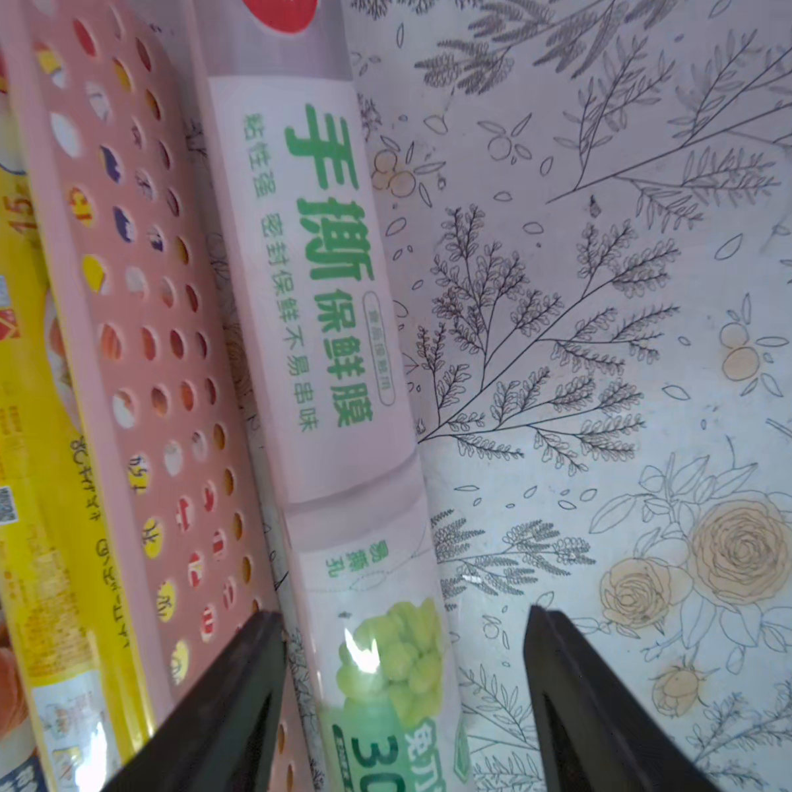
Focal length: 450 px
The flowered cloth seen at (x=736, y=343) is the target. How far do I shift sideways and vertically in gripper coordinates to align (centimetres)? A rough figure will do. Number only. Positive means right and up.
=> (12, 3)
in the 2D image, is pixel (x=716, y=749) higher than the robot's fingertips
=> no
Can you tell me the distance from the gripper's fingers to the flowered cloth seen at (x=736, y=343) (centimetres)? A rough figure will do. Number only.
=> 15
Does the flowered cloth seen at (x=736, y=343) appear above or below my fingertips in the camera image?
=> above
